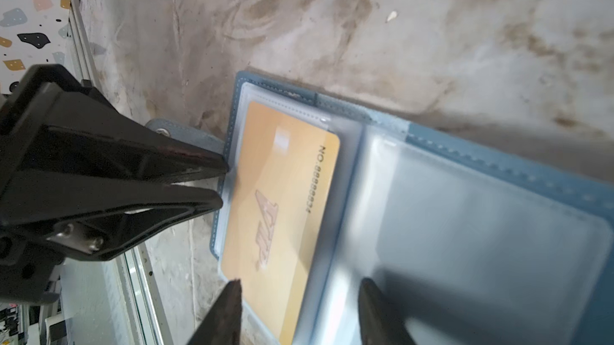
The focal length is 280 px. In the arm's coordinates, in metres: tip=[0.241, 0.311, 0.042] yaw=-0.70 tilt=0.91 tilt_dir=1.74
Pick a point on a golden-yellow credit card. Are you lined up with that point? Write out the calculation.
Golden-yellow credit card: pixel (282, 190)
Where the gripper would land if it went straight down: (334, 275)
Offset right in the image ≈ -0.019 m
Offset up in the image ≈ 0.030 m
Image right, in the arm's axes = (cos(yaw), sin(yaw)) = (cos(-0.70), sin(-0.70)) = (0.765, -0.644)
Image up, in the arm's axes = (-sin(yaw), cos(yaw)) = (0.644, 0.765)
Move = offset right · image right + offset up · image up = -0.019 · (0.765, -0.644) + 0.030 · (0.644, 0.765) = (0.005, 0.035) m
Target = tip + move = (0.241, 0.311) + (0.005, 0.035) = (0.246, 0.346) m
Distance to move = √(0.005² + 0.035²) = 0.035 m
Lined up (within 0.02 m)? 0.035 ≥ 0.02, so no
